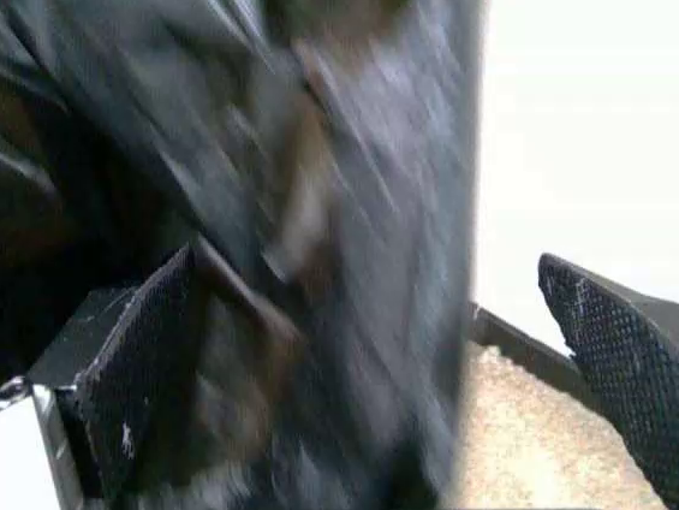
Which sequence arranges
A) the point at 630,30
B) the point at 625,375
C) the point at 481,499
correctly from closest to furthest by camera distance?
the point at 625,375 → the point at 630,30 → the point at 481,499

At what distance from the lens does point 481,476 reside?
1.650ft

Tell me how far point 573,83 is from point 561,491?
0.38 metres

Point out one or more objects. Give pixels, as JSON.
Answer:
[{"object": "blurred bag", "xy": [337, 177]}]

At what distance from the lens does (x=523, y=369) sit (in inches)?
22.73

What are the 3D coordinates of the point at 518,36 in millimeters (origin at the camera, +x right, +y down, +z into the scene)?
(157, -143, 346)

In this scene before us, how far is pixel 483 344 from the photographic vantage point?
23.08 inches

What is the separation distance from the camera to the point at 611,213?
0.40m

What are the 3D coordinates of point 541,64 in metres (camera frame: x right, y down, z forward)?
(0.179, -0.127, 0.352)

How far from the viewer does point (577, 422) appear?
555 millimetres

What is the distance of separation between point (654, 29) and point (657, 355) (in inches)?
12.75

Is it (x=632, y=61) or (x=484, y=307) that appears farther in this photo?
(x=484, y=307)

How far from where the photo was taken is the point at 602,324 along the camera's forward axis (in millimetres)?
96

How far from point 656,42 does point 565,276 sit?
0.993 feet

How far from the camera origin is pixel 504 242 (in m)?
0.47

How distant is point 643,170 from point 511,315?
212 mm

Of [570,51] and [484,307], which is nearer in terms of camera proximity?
[570,51]

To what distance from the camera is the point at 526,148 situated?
0.40 m
